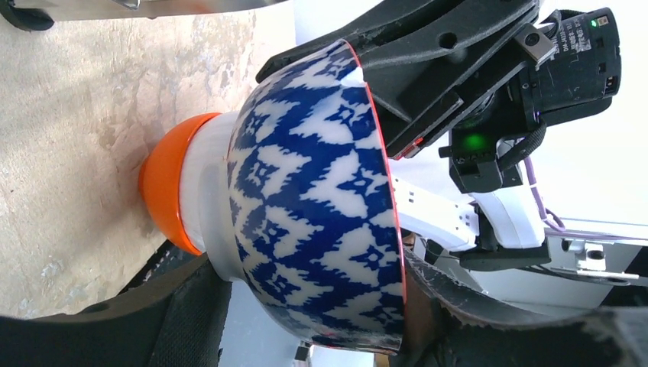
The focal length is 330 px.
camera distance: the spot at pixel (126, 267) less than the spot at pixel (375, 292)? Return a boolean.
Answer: False
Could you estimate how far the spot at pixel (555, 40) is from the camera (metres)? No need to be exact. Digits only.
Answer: 0.20
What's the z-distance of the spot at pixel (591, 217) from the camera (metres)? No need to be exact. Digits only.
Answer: 0.70
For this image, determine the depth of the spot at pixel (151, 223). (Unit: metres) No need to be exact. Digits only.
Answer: 0.27
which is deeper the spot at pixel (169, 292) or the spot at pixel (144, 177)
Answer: spot at pixel (144, 177)
